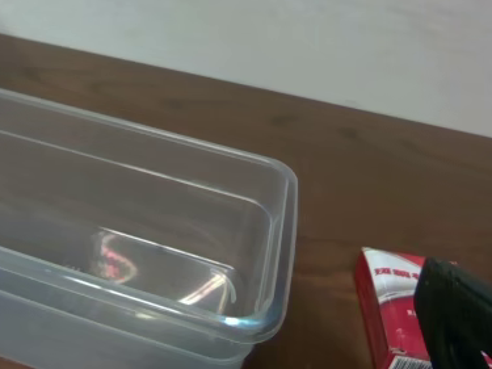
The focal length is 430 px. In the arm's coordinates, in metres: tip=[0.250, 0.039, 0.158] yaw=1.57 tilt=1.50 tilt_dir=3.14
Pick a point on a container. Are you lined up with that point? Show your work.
Container: pixel (131, 219)
Going straight down, the gripper lands: below the image
Gap right in the image ≈ -0.046 m
Gap up in the image ≈ 0.203 m
Image right, in the arm's axes = (cos(yaw), sin(yaw)) = (cos(1.57), sin(1.57)) = (0.001, 1.000)
Image up, in the arm's axes = (-sin(yaw), cos(yaw)) = (-1.000, 0.001)
Move = gap right * image right + gap up * image up = -0.046 * (0.001, 1.000) + 0.203 * (-1.000, 0.001) = (-0.203, -0.046) m
Goal = tip + move = (0.250, 0.039) + (-0.203, -0.046) = (0.047, -0.007) m
Distance to move = sqrt((-0.203)^2 + (-0.046)^2) = 0.208 m
Lined up (within 0.02 m)? 0.208 >= 0.02, so no
